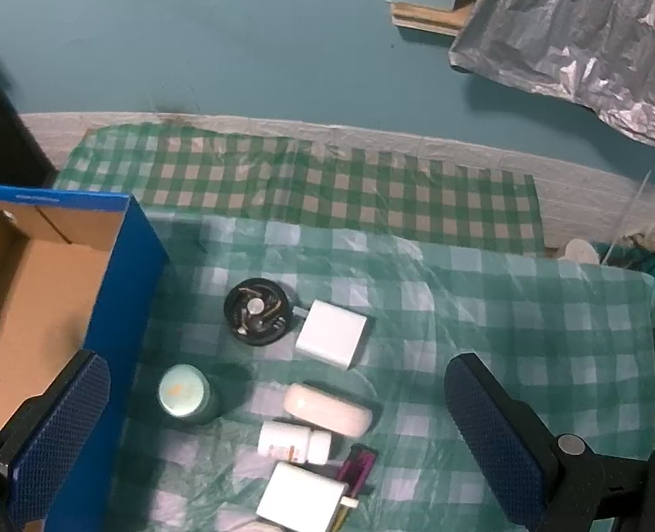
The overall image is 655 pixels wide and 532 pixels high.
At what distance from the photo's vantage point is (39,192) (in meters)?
0.300

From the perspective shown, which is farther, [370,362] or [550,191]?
[550,191]

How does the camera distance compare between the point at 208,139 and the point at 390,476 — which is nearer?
the point at 390,476

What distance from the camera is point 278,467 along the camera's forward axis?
0.295 metres

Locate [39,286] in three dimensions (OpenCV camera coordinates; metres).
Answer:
(-0.317, 0.028, 0.371)

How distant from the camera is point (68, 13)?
58.8 centimetres

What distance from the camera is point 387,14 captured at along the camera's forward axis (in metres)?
0.594

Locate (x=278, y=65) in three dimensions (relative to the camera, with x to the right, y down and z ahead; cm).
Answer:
(-8.9, -38.9, 72.1)

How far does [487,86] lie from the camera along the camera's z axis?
697mm

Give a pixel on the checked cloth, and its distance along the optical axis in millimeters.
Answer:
(522, 343), 376 millimeters

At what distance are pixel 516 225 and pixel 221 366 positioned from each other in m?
0.712

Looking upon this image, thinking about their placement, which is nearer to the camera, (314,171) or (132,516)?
(132,516)

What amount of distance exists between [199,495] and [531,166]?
92.8cm

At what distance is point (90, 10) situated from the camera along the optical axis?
587mm

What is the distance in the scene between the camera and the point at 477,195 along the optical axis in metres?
0.853

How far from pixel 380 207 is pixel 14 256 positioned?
0.672m

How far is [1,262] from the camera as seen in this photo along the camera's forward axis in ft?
1.219

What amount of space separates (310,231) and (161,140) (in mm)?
649
